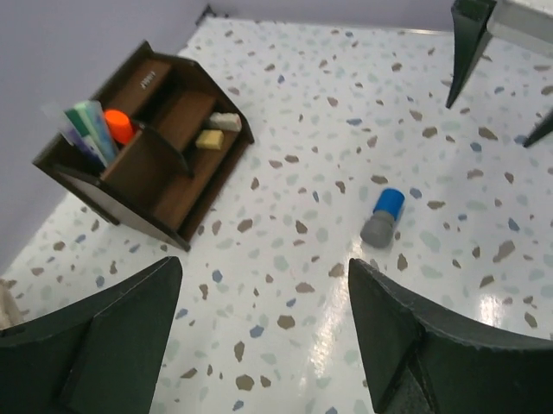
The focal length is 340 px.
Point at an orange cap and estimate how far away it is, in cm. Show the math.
Location: (118, 126)
Edge pixels: (108, 109), (129, 140)
Size in the image = √((129 − 108)² + (140 − 109)²) = 37 px
True size ≈ 3.6 cm
Depth = focal length × true size ÷ size in the image = 340 × 3.6 ÷ 37 = 33.1 cm
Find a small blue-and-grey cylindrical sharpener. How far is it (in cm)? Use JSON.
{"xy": [383, 216], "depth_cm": 36.2}
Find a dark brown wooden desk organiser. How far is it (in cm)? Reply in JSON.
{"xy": [186, 185], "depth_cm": 41.4}
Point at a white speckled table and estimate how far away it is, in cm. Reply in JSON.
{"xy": [346, 103], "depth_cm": 49.1}
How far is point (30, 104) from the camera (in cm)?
46.8
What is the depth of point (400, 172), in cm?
41.7
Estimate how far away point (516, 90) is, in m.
0.442
